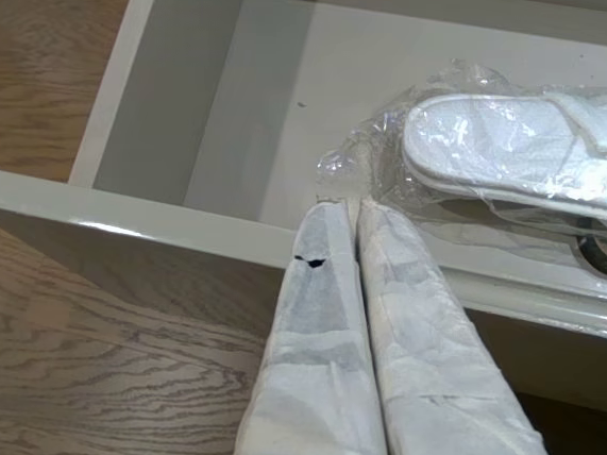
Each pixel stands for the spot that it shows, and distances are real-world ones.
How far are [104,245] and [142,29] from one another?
13.9 cm

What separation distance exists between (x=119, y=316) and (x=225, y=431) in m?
0.21

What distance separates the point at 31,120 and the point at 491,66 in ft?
2.43

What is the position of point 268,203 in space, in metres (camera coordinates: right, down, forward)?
(-0.027, -0.018, 0.533)

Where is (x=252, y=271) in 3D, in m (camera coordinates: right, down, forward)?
(-0.024, 0.021, 0.320)

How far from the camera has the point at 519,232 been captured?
509 mm

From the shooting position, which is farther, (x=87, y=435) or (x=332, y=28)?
(x=87, y=435)

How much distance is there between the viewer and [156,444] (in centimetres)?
87.0

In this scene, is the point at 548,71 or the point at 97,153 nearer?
the point at 97,153

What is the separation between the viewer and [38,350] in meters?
0.93

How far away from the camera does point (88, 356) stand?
3.001 ft

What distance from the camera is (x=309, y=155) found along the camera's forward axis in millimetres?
545

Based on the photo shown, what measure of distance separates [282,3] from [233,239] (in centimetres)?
34.7

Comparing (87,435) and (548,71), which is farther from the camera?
(87,435)

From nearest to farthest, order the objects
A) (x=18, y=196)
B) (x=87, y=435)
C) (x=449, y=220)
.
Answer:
(x=18, y=196) → (x=449, y=220) → (x=87, y=435)

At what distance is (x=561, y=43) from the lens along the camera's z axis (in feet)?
1.82

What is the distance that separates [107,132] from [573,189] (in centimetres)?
29.8

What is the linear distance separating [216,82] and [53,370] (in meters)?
0.54

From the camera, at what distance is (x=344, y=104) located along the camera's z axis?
21.92 inches

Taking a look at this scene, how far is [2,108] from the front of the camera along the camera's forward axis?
1.05m

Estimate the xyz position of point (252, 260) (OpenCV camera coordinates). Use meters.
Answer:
(-0.022, 0.015, 0.302)

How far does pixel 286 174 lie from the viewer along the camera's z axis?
0.54 metres

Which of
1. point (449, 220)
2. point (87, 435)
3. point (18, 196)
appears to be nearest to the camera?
point (18, 196)
